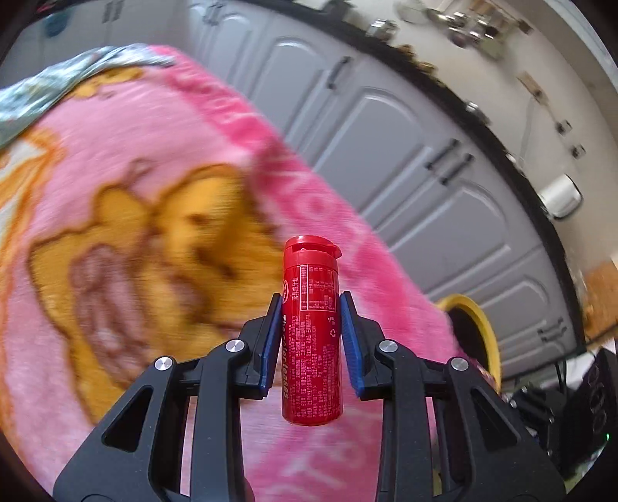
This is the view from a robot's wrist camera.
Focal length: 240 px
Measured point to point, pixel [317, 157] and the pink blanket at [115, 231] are 75.9 centimetres apart.
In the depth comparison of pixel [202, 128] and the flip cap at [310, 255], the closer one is the flip cap at [310, 255].
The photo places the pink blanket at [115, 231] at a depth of 12.9 centimetres.
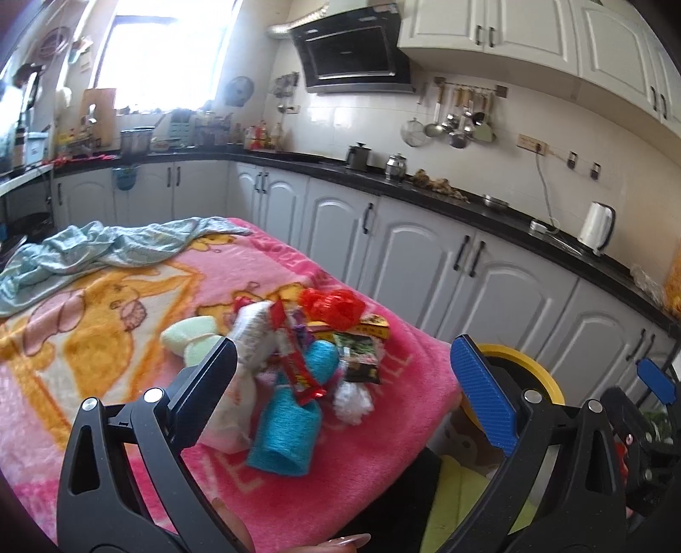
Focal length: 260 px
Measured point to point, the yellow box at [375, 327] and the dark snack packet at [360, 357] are 9.3 centimetres apart.
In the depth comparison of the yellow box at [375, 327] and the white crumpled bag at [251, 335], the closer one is the white crumpled bag.
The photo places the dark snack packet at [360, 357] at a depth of 29.0 centimetres.
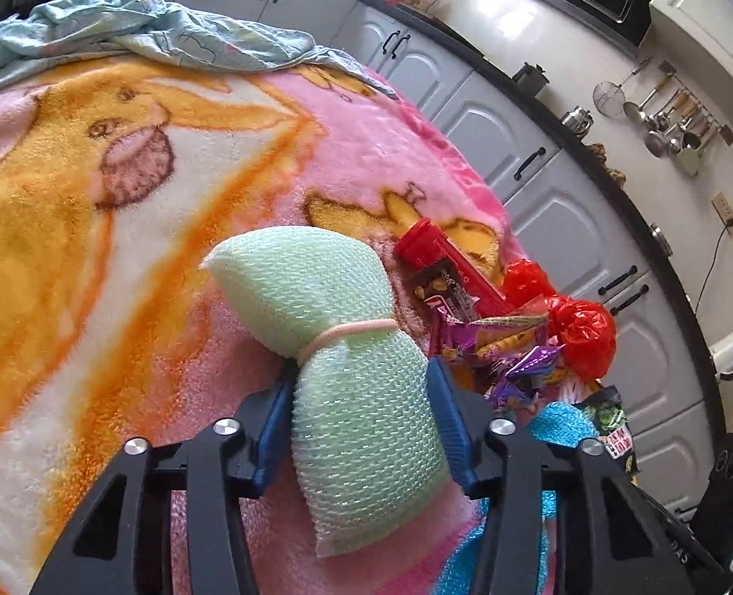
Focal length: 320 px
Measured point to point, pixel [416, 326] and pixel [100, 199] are 19.1 centimetres apart.
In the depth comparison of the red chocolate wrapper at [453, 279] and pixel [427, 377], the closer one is pixel [427, 377].
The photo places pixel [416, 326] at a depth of 18.4 centimetres.
